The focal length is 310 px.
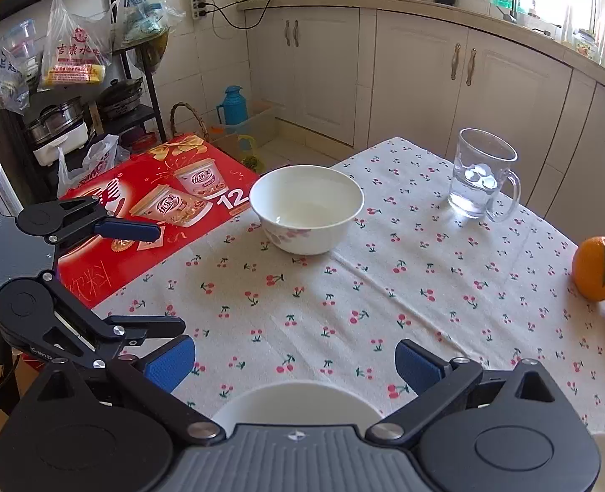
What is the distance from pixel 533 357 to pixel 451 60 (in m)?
1.02

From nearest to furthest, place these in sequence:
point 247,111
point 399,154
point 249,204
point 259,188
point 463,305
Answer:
point 463,305 < point 259,188 < point 249,204 < point 399,154 < point 247,111

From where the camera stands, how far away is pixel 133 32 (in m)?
0.78

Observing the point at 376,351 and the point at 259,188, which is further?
the point at 259,188

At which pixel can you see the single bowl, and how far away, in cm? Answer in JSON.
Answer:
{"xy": [307, 209], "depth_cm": 35.2}

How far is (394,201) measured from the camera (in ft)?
1.26

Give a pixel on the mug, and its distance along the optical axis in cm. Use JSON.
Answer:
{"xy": [481, 179], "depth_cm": 32.3}

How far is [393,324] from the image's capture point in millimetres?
259

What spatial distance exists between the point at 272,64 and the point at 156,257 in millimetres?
1517

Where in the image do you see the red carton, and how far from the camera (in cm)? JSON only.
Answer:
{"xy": [156, 206], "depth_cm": 43.1}

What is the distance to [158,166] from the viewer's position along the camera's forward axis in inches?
20.18

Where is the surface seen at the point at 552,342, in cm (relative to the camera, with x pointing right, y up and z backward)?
(26.0, -9.3, -23.4)

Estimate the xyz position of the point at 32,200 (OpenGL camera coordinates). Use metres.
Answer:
(-1.050, 0.202, -0.871)

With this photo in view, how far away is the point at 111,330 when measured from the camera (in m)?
0.15

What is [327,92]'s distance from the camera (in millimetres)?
1354

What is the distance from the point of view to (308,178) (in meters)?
0.34

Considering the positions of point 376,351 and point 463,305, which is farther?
point 463,305

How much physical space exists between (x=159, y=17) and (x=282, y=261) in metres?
1.05

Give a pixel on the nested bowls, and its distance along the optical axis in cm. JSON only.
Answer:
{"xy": [298, 404], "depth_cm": 15.1}

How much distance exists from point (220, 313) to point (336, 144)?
4.509ft

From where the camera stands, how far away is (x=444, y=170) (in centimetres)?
44.1
